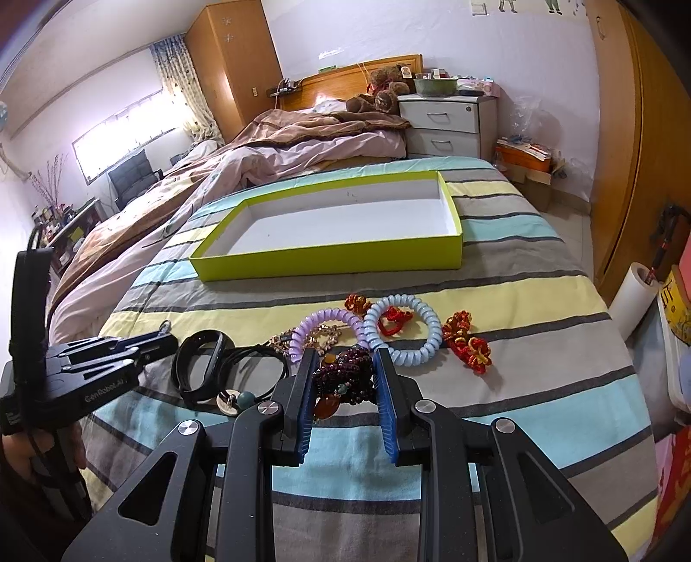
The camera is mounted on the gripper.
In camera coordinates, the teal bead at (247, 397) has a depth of 152 millimeters.
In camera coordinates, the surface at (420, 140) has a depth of 1099 millimeters.
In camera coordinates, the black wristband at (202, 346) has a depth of 209 millimeters.
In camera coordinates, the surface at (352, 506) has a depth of 102 millimeters.
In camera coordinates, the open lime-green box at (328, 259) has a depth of 224 millimeters.
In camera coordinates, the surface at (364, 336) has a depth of 172 millimeters.
